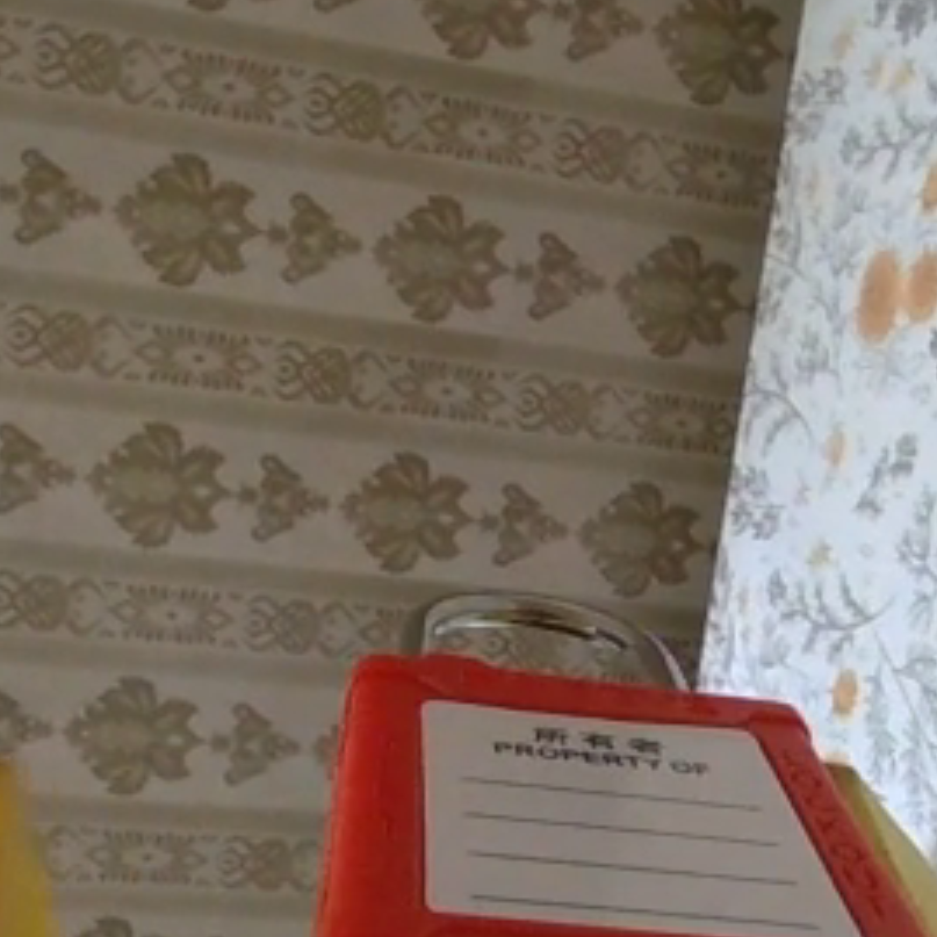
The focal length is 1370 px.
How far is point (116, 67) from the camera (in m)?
0.691
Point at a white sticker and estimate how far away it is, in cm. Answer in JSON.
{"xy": [562, 816], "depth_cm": 8.9}
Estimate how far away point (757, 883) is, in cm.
8.3
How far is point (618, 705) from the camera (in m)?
0.108
